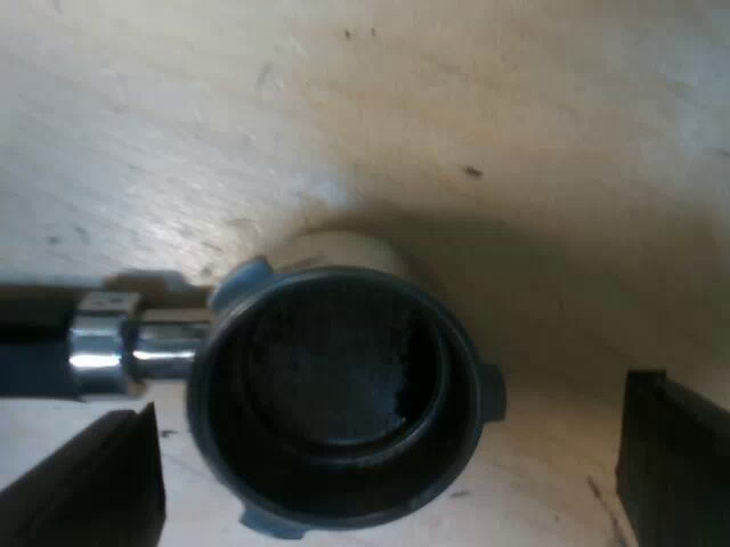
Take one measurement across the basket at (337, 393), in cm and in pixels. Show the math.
Actual size ≈ 6.0 cm
Edge pixels: (187, 398), (485, 398)
Apparent size = 485 − 187 = 298 px
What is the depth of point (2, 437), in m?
0.188
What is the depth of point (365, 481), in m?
0.159
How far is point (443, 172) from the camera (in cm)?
16.8
